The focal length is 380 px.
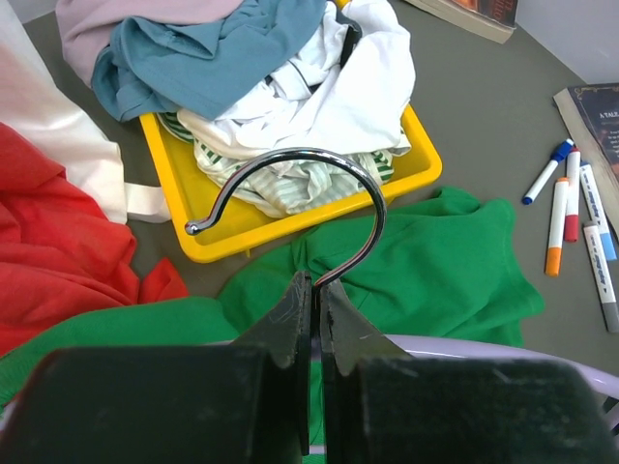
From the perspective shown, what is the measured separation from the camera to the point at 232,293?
33.8 centimetres

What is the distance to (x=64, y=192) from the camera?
0.958ft

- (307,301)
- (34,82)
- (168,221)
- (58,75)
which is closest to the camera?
(307,301)

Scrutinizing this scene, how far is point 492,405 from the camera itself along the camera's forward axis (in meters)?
0.031

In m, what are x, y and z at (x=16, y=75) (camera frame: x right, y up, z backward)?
(-0.200, 0.105, -0.251)

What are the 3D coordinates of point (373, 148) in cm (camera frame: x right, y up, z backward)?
(5.3, 7.5, -33.5)

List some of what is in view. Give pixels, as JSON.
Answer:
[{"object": "lavender hanger", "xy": [581, 373]}]

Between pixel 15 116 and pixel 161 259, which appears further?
pixel 161 259

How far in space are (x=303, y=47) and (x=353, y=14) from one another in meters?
0.064

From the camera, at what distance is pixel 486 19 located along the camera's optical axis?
1.615ft

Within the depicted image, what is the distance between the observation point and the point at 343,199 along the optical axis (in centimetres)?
33.0

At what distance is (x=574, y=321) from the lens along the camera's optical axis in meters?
0.392

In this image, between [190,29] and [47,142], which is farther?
[190,29]

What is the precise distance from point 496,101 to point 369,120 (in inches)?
9.49

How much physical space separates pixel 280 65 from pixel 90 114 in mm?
204

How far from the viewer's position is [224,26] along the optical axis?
34.4cm

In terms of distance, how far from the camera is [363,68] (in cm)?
33.0

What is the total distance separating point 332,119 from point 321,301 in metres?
0.254
